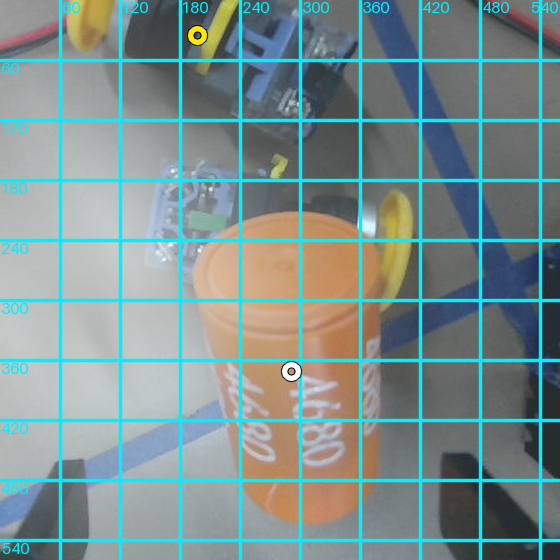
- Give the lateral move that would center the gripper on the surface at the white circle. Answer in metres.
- Right by 0.006 m.
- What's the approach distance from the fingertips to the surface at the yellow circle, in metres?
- 0.007 m.
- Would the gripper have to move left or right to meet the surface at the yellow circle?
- Left.
